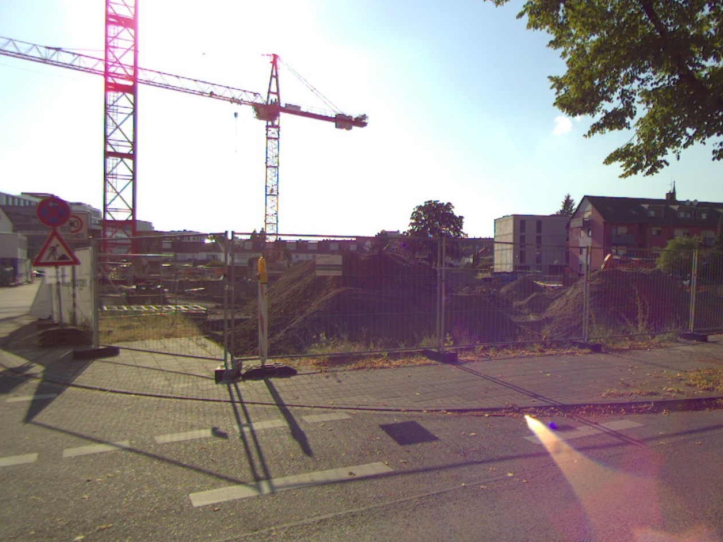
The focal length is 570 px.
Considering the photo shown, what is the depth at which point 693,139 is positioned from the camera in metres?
11.4

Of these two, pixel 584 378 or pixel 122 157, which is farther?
pixel 122 157

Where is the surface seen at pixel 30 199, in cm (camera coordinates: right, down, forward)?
(-636, -134, 1181)

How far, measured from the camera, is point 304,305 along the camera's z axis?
1580 cm

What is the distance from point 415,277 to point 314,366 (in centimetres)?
864

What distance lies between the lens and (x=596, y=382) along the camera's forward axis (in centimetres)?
725

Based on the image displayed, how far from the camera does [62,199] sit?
40.7 feet

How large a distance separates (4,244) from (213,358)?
72163 millimetres

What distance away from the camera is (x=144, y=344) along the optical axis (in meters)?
11.3

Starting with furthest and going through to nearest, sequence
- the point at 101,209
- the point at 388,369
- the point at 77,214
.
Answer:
the point at 101,209 > the point at 77,214 > the point at 388,369

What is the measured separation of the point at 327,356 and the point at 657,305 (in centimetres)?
1972

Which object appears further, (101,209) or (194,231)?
(101,209)

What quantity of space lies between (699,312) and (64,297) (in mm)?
24757

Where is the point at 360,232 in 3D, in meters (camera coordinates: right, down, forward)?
(0.00, -0.57, 9.01)

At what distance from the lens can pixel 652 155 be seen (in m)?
13.6

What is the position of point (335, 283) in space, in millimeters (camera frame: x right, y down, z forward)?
(-697, 353, 16141)

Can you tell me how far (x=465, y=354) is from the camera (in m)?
9.61

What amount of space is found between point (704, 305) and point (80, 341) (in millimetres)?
26822

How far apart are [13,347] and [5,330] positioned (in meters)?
3.76

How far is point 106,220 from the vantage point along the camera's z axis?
42.1 meters

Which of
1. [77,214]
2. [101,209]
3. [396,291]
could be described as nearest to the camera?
[77,214]

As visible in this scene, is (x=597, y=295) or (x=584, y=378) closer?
(x=584, y=378)

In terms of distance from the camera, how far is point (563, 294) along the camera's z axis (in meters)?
26.7
